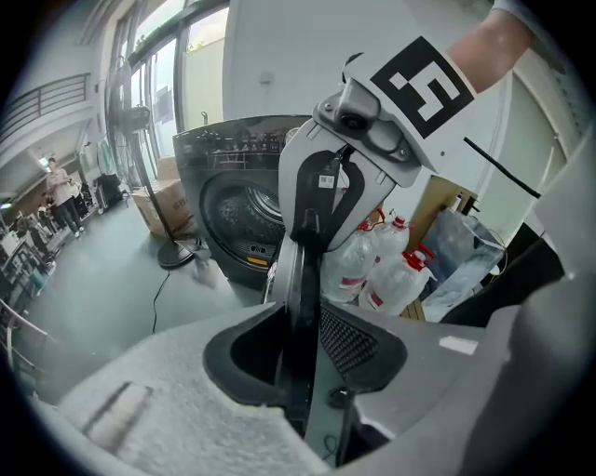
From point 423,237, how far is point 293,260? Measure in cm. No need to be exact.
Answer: Just about 151 cm.
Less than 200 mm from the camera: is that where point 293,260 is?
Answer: Yes.
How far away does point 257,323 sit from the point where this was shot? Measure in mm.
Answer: I'd estimate 67 mm.
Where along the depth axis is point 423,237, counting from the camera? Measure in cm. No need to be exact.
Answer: It's 108 cm away.
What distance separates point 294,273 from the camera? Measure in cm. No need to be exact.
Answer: I'd estimate 12 cm.
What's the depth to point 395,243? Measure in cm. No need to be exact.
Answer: Around 75 cm.
